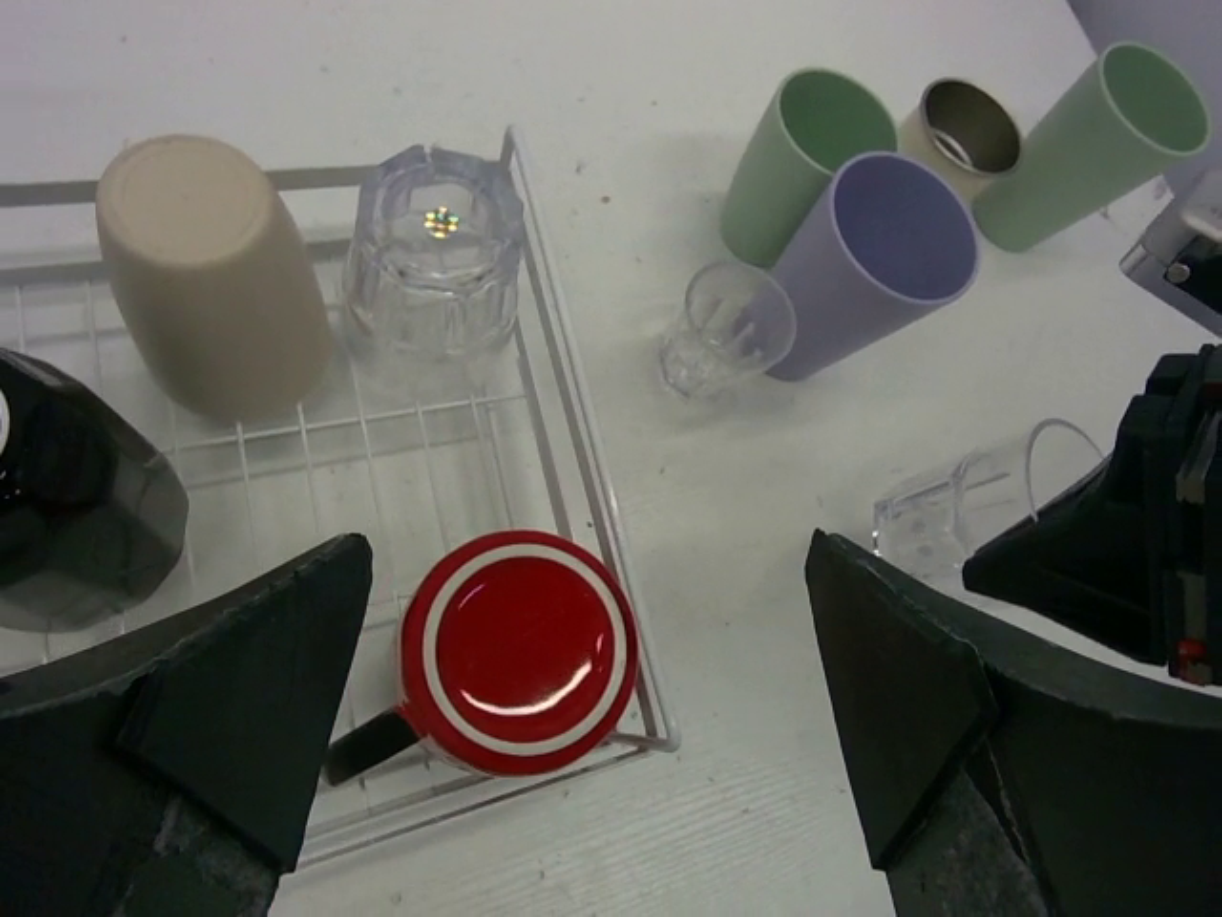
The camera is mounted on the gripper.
**Question:** Which way should the wrist shift in the image, right or left, to go from hovering above the mint green cup at [1098, 144] to hovering above the lavender cup at [888, 258]?
**Answer:** left

**Question:** If a plate must go to the left of both the black mug at [77, 497] and the upside-down red mug at [520, 650] in the image, which one must it go beside, the black mug at [77, 497] or the upside-down red mug at [520, 650]?
**Answer:** the black mug

**Question:** If the upside-down red mug at [520, 650] should be pushed away from the lavender cup at [888, 258], do the fingers go on its right or left side in the camera image?
**Answer:** right

**Question:** In a depth visualization where nearer surfaces are drawn brighter, which would appear brighter, the beige cup at [210, 268] or the mint green cup at [1098, 144]?
**Answer:** the beige cup

**Question:** If this image were projected onto a see-through screen, is the mint green cup at [1098, 144] on the left or right for viewers behind the screen?
**Answer:** left

**Question:** Left or right: which direction should I push the beige cup at [210, 268] to widen its gap from the photo's centre line?
**Answer:** left

